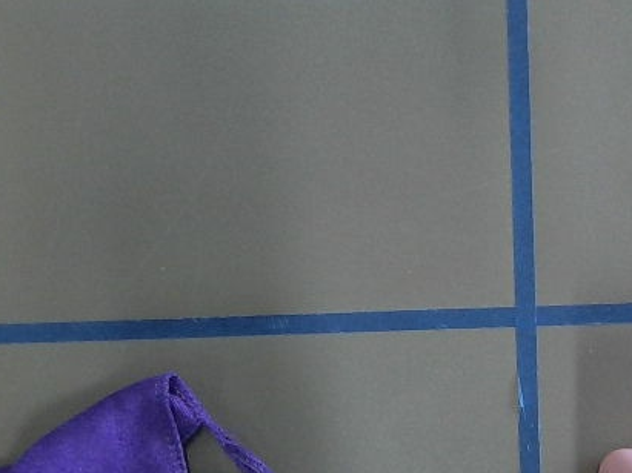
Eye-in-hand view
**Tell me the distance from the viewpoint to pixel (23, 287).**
Approx. 36.2 centimeters.

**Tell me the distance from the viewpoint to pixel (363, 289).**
Approx. 35.1 centimeters.

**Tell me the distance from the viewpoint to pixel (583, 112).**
Approx. 34.1 centimeters.

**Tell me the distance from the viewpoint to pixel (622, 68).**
Approx. 33.9 centimeters.

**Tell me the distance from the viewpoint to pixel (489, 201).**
Approx. 34.5 centimeters.

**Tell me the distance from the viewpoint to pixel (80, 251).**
Approx. 36.0 centimeters.

